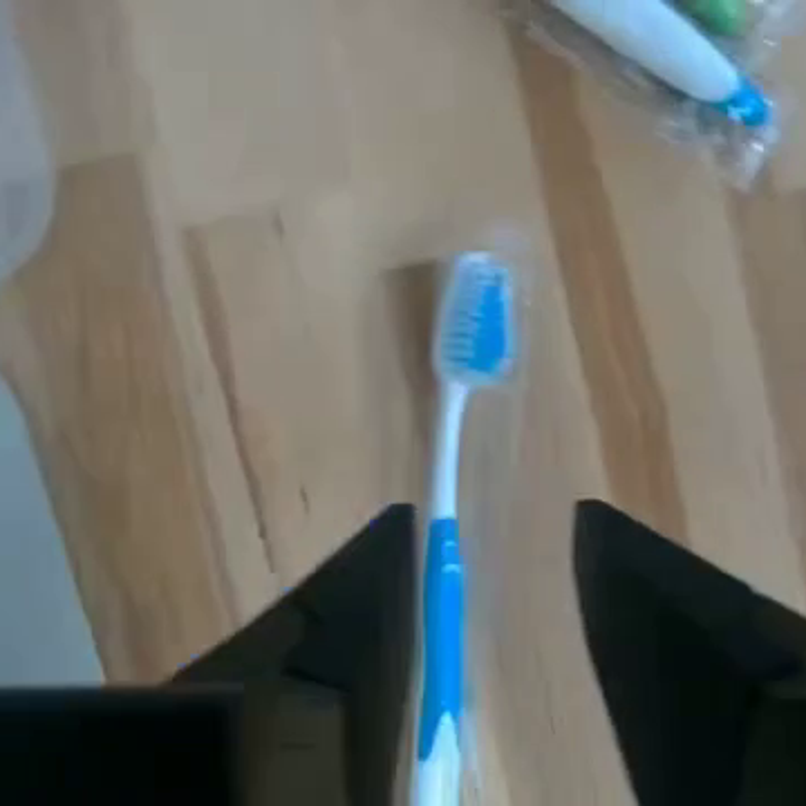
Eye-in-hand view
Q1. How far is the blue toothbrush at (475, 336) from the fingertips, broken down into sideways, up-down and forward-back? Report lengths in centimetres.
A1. Left by 0.2 cm / up by 1.0 cm / forward by 6.8 cm

